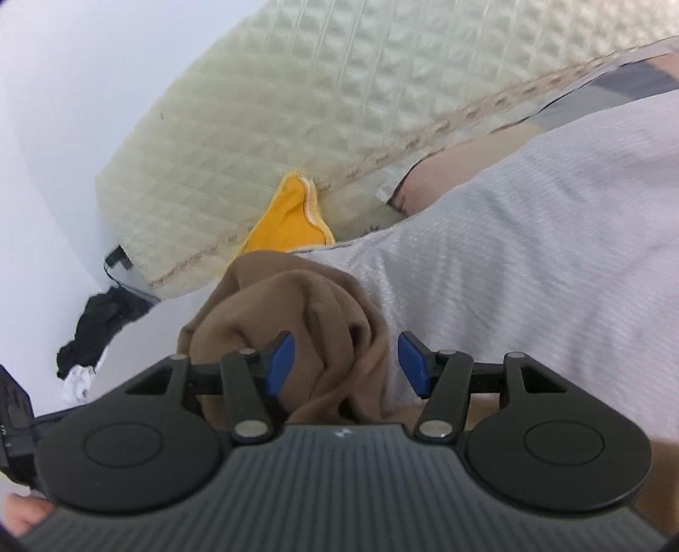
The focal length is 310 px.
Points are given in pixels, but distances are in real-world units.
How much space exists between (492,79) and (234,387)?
0.598 m

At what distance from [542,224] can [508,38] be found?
0.441 meters

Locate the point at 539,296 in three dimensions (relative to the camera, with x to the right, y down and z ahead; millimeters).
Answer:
(139, 23, 194)

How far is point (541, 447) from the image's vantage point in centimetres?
4.4

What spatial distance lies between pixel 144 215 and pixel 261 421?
2.752 ft

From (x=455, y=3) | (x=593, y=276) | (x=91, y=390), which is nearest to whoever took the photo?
(x=593, y=276)

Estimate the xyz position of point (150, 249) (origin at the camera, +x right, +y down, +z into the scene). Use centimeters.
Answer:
(-53.4, -3.8, 75.2)

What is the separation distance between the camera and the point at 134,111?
66.0 cm

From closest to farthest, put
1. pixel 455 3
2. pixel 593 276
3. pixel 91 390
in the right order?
pixel 593 276
pixel 455 3
pixel 91 390

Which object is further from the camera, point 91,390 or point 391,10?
point 91,390

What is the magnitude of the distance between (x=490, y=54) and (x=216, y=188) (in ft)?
2.014

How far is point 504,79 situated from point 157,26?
2.738ft

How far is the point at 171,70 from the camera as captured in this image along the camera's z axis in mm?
600

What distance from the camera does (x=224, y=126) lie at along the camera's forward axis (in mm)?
567

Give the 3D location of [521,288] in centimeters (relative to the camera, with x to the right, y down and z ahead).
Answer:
(12.9, 1.8, 20.5)

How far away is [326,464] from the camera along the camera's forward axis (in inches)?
1.87

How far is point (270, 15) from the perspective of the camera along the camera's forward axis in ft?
1.490

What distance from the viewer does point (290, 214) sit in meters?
0.550

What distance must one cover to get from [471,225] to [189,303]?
0.463m

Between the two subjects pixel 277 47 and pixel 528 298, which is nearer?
pixel 528 298

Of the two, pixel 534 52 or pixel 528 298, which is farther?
pixel 534 52

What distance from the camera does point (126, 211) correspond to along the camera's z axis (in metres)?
0.716

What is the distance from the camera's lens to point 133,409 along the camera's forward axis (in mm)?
54
